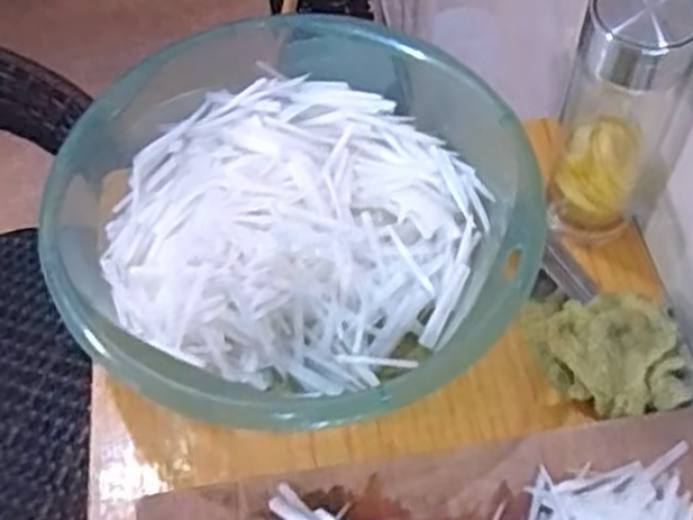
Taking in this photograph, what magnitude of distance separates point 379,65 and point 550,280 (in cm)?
19.4

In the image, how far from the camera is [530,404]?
58.0cm

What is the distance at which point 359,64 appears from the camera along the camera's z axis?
612 millimetres

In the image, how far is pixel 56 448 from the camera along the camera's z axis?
3.033 ft

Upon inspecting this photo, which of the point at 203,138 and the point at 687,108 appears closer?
the point at 687,108

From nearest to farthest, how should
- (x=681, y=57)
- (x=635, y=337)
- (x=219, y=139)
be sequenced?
(x=681, y=57)
(x=635, y=337)
(x=219, y=139)

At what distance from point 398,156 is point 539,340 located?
6.31 inches

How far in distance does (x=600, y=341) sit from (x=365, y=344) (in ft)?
0.49

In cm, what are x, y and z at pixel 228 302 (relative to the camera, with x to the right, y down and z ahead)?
(-7.6, 2.6, 56.1)

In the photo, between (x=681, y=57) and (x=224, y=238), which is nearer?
(x=681, y=57)

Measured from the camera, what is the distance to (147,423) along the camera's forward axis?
581 mm

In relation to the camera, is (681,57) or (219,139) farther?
(219,139)

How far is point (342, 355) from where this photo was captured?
1.906 ft

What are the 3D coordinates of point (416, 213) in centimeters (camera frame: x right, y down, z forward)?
(4.9, -3.3, 60.3)

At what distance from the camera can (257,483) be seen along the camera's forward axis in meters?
0.53

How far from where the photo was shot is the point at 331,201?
59.4cm

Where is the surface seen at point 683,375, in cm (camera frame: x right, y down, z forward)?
(20.8, 7.0, 54.5)

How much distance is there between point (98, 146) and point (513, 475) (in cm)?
34.1

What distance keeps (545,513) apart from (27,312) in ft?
2.29

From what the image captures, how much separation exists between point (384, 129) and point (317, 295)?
133mm

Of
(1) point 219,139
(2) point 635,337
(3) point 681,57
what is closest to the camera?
(3) point 681,57

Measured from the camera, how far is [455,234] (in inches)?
23.54

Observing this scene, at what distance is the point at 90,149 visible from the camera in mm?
581
